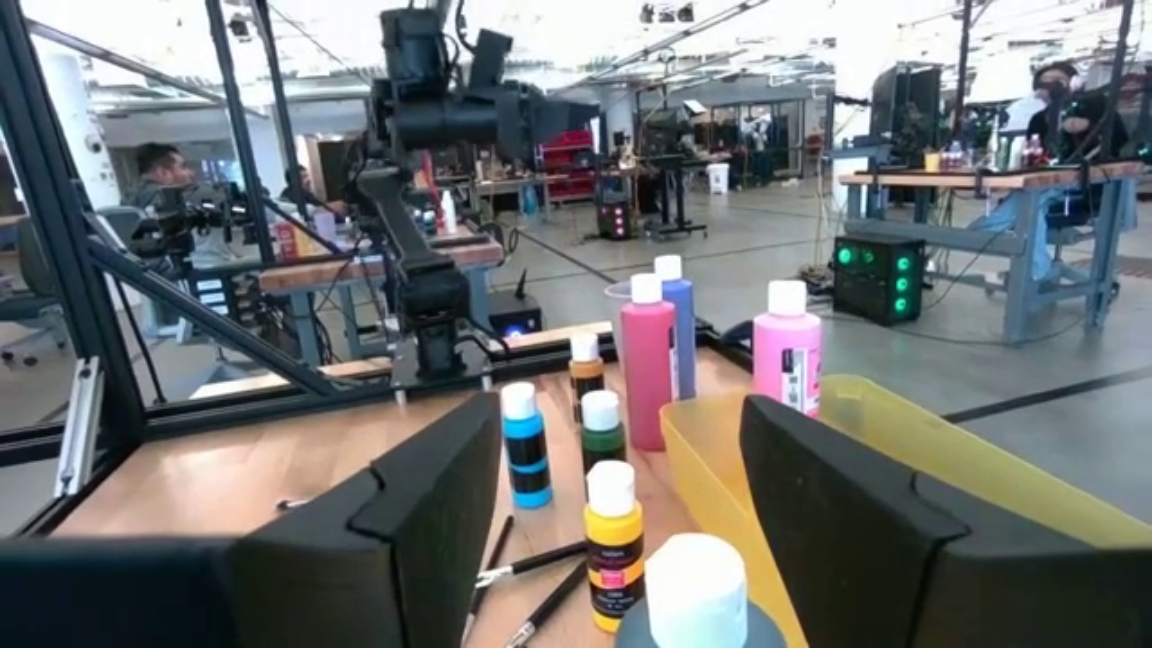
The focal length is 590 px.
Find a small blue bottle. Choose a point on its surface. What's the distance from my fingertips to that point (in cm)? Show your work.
Where the fingertips would meet: pixel (630, 419), depth ~ 10.9 cm
Small blue bottle: pixel (526, 443), depth ~ 46.2 cm
Ahead = object depth - fingertip depth = 46.2 - 10.9 = 35.3 cm
Right of the fingertips ~ -4.7 cm
Down from the fingertips ~ 7.9 cm
Straight-line distance = sqrt(ahead**2 + right**2 + down**2) = sqrt(35.3**2 + (-4.7)**2 + 7.9**2) = 36.5 cm
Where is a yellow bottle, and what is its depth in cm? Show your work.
Position in the image: (614, 513)
Edges: (587, 548), (641, 545)
Size in pixels = sqrt((641 - 587)**2 + (548 - 545)**2) = 54 px
Physical size ~ 3.1 cm
Distance = focal length * physical size / size in pixels = 590 * 3.1 / 54 = 33.9 cm
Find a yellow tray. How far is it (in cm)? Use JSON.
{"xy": [866, 411], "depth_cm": 49.6}
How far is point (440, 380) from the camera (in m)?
0.727
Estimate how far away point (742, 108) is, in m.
5.410
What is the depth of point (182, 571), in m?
0.034
